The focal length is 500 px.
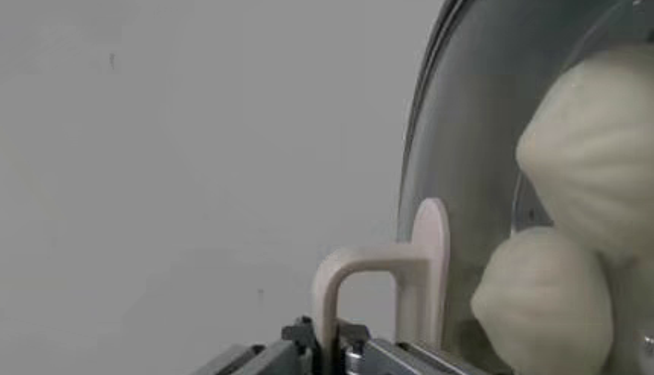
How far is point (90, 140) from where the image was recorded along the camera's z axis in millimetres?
474

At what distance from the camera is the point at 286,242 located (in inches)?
19.16

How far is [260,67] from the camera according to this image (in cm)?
47.3

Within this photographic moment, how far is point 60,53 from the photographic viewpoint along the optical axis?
18.47 inches

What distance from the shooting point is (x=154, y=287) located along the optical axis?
48.6 centimetres

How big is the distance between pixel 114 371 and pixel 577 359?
437 mm

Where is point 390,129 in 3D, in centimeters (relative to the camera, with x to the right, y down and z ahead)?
(5.9, -5.4, 48.3)

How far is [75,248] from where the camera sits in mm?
481

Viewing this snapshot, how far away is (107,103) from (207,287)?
0.203 m

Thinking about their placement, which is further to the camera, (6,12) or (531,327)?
(6,12)

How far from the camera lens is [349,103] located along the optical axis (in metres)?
0.480

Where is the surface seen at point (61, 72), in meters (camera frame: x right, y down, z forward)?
(-0.256, -0.111, 0.470)

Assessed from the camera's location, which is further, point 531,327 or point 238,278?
point 238,278

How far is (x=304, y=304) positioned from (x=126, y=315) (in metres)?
0.180

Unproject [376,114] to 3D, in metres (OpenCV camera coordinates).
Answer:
(0.046, -0.068, 0.481)

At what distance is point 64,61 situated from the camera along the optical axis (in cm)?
46.9

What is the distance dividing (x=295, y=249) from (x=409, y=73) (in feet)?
0.655

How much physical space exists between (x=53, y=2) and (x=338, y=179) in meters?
0.320

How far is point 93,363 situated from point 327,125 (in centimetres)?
34.0

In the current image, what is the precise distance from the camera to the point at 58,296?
485 mm
